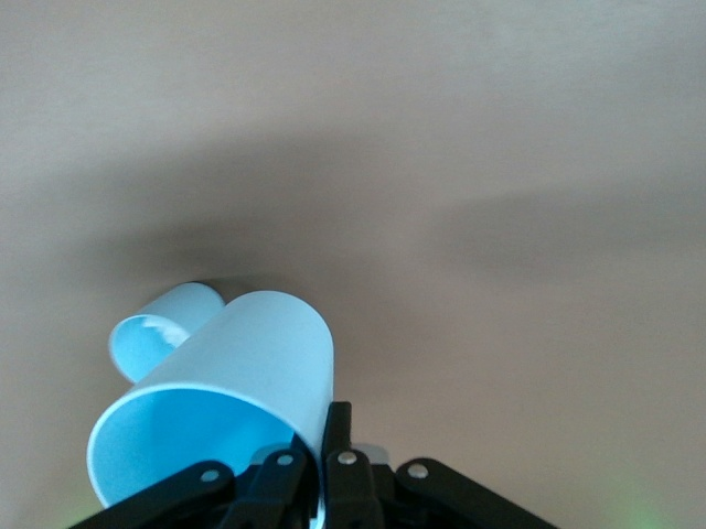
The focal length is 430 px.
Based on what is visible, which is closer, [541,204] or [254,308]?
[254,308]

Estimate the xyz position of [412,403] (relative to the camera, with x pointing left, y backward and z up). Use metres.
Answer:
(-0.058, -0.442, -0.143)

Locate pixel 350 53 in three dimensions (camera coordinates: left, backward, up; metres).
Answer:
(0.004, -0.320, 0.161)

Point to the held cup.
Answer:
[226,402]

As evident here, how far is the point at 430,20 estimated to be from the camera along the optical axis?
30.6cm

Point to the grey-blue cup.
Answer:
(163, 326)

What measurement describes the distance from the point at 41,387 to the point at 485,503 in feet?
1.83

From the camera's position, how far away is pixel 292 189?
366mm

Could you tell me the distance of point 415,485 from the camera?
10.4cm

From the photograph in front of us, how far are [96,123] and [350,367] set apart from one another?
318 millimetres

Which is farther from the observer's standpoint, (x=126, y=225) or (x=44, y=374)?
(x=44, y=374)

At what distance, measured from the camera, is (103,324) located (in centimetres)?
43.9

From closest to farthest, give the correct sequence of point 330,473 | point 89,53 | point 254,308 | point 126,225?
point 330,473, point 254,308, point 89,53, point 126,225

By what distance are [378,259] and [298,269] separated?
7.5 cm

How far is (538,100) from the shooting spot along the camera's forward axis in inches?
12.54

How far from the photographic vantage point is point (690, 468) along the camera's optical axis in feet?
1.42

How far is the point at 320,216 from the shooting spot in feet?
1.23

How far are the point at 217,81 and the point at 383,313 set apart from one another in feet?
0.80

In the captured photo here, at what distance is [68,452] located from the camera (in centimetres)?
52.3
